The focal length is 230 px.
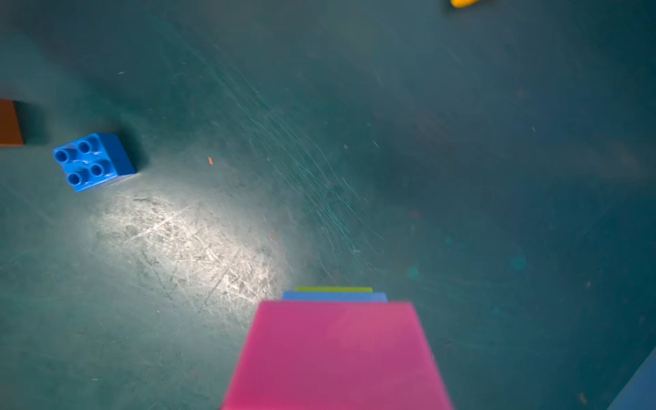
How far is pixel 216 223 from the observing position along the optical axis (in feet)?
0.661

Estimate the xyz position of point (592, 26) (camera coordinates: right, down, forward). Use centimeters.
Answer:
(25.8, -15.6, 22.1)

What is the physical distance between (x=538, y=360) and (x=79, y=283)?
478 mm

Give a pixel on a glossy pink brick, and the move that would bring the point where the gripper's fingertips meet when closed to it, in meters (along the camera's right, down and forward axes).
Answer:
(337,354), offset (0.002, -0.018, -0.043)

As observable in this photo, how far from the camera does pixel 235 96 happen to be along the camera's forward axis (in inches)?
7.45

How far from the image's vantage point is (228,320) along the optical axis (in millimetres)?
215

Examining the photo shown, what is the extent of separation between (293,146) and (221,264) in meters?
0.118

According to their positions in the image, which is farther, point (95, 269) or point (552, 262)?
point (552, 262)

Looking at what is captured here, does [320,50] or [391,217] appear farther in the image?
[391,217]

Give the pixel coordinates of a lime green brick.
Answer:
(333, 289)

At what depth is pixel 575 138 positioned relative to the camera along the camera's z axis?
0.770 ft

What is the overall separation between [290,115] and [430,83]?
0.129m

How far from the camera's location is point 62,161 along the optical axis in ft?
0.521

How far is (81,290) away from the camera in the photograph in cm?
19.5

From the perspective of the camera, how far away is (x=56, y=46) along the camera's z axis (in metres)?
0.169

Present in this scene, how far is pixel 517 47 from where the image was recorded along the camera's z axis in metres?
0.213

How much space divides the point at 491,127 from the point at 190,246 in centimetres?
29.7

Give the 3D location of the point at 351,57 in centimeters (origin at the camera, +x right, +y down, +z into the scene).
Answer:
(2.1, -11.3, 19.7)

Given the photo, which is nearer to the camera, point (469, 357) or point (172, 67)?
point (172, 67)
